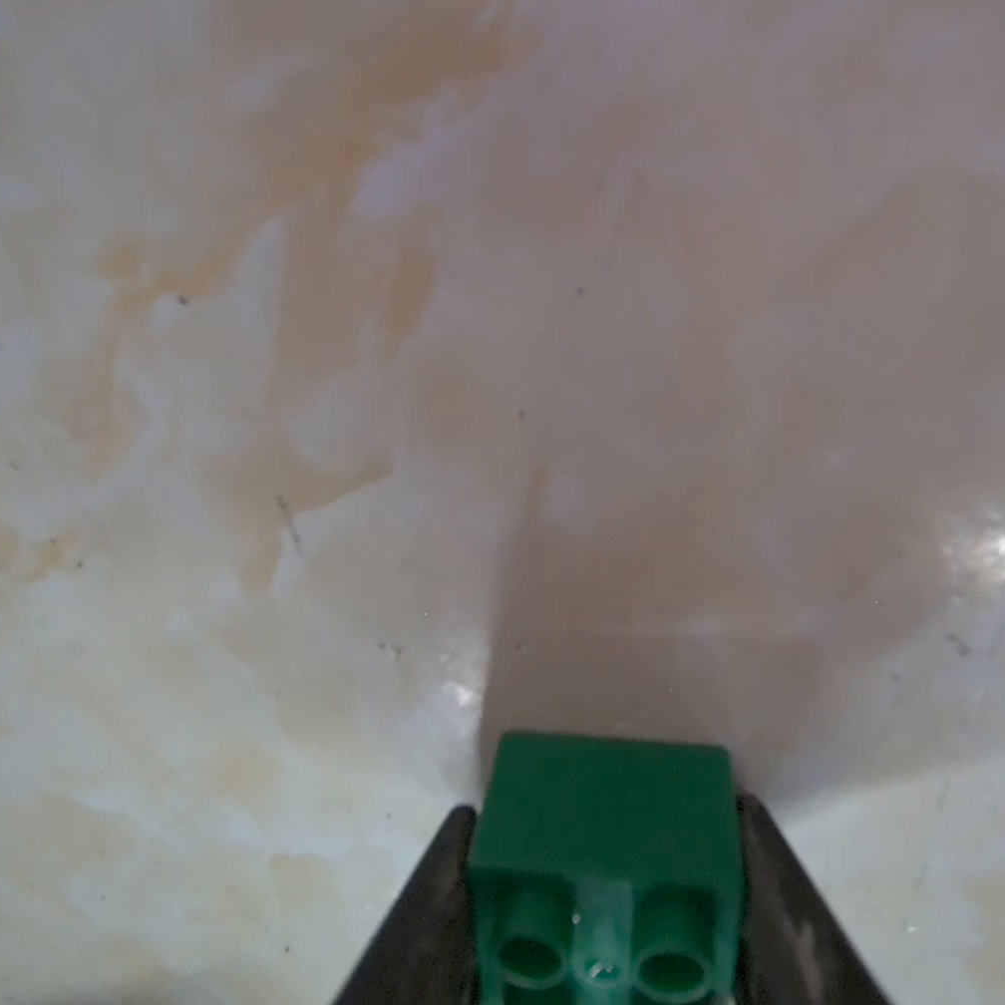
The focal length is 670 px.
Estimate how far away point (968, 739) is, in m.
0.090
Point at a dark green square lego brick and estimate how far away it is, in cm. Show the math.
Position in the image: (607, 858)
Opposite edges: (474, 895), (740, 916)
Span in the image = √((740 - 474)² + (916 - 895)²) = 267 px
True span ≈ 3.0 cm
Depth = focal length × true span / span in the image = 670 × 3.0 / 267 = 7.5 cm
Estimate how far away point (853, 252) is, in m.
0.069
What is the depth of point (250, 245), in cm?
7.5
